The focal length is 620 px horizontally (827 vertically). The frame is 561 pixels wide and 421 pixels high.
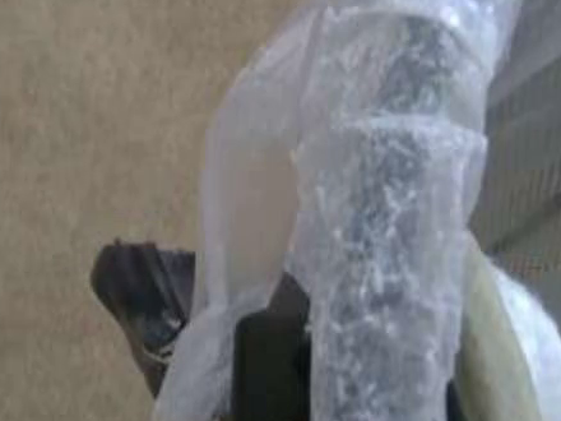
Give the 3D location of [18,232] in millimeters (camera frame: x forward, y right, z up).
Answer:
(481, -204, -13)

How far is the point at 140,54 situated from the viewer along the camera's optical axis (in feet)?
2.03

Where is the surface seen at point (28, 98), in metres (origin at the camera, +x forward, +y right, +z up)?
(0.550, -0.220, 0.072)

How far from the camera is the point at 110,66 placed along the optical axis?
0.60 metres

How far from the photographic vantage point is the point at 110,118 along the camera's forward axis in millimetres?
568

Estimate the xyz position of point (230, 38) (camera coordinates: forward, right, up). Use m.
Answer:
(0.675, -0.053, 0.134)

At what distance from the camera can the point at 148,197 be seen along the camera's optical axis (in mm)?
539

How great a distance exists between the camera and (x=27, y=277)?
1.527 feet

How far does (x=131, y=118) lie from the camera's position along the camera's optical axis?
0.58 meters

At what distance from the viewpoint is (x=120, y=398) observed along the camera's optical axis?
442 millimetres

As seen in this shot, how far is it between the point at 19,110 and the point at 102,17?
12.7 centimetres

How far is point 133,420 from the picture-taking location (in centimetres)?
43.6

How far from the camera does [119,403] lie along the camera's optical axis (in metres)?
0.44
